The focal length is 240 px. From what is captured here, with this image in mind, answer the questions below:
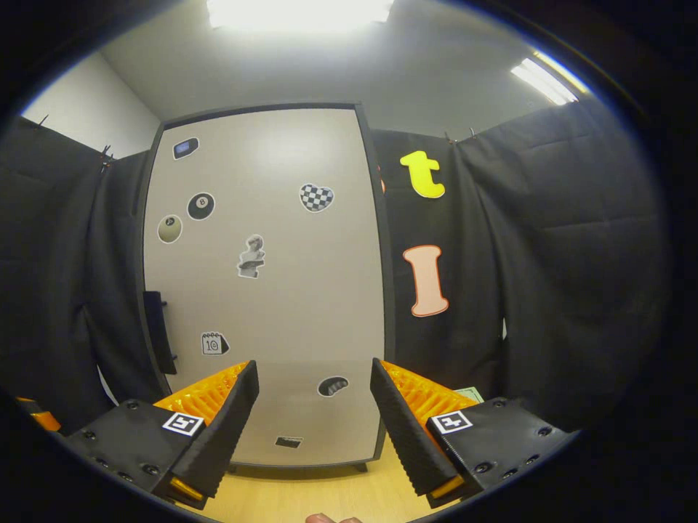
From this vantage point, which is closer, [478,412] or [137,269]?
[478,412]

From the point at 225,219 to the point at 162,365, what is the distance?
262 mm

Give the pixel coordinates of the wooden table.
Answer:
(283, 497)

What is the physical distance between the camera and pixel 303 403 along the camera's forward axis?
0.965ft

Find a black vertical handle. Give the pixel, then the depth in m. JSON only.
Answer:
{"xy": [159, 330], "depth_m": 0.219}

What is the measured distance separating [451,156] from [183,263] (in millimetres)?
1141

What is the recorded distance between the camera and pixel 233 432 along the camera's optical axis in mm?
70

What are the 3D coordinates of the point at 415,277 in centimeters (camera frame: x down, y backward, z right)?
(7.5, -93.9, 28.0)

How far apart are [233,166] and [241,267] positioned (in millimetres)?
174

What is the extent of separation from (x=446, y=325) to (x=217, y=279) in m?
0.916

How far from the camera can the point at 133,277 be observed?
25.51 inches

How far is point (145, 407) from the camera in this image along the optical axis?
0.150 feet

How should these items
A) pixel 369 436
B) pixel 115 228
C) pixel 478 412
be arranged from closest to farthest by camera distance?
1. pixel 478 412
2. pixel 369 436
3. pixel 115 228

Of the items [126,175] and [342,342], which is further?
[126,175]

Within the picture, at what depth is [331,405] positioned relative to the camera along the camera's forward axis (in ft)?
0.992

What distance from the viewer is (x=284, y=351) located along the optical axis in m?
0.292

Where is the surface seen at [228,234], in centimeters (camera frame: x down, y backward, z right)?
(-4.4, -28.3, -16.2)

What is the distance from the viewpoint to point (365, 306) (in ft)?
1.026

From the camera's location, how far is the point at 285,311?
0.295 m
